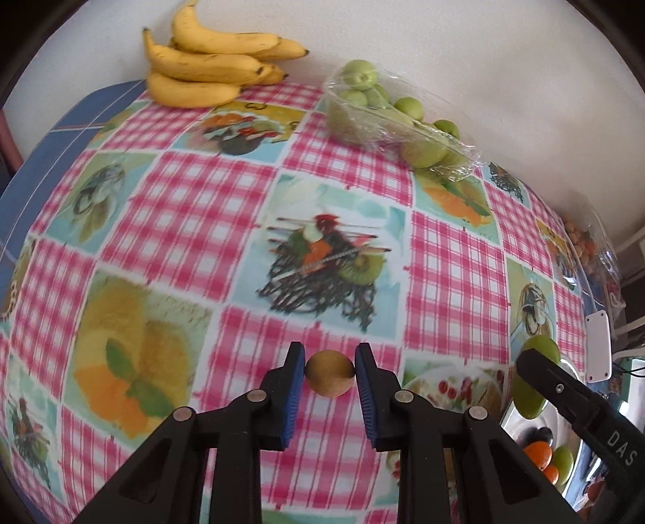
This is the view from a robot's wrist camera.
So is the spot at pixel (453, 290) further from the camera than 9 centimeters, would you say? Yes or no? yes
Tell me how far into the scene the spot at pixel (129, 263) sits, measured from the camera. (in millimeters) roughly 143 millimeters
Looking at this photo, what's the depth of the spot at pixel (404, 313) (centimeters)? roughly 17.5 centimeters
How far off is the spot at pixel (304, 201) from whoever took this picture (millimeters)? roughly 190 millimeters
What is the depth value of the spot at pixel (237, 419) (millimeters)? roughly 67 millimeters
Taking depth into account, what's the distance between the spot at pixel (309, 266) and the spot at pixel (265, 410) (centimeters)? roughly 11.3 centimeters
